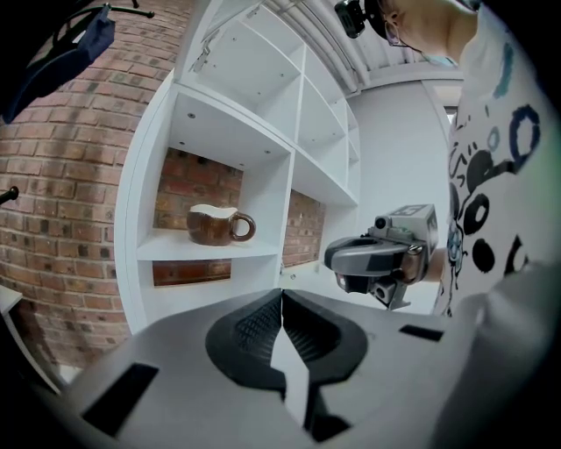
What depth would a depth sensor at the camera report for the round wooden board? I'd need a view that shows the round wooden board, and this one doesn't.
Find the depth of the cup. 208 mm
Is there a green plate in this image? nope
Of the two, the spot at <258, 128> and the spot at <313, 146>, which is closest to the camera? the spot at <258, 128>
